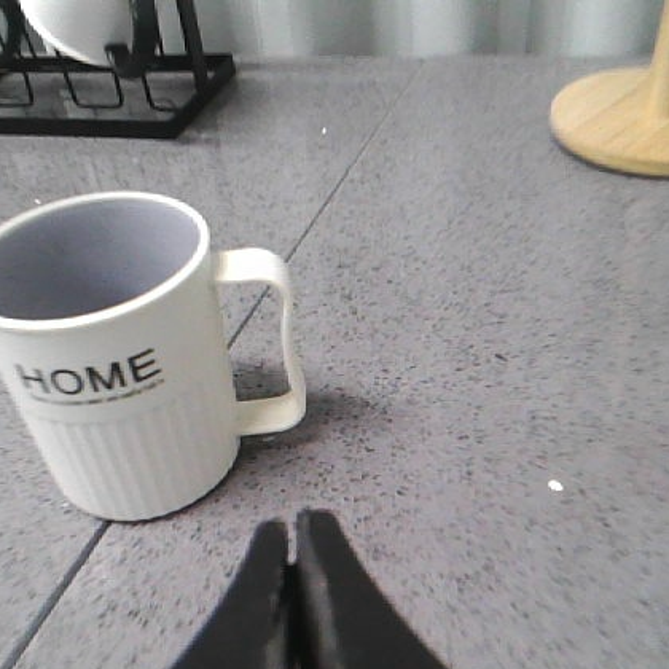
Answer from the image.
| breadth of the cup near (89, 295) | 10.0 centimetres |
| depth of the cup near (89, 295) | 29.7 centimetres |
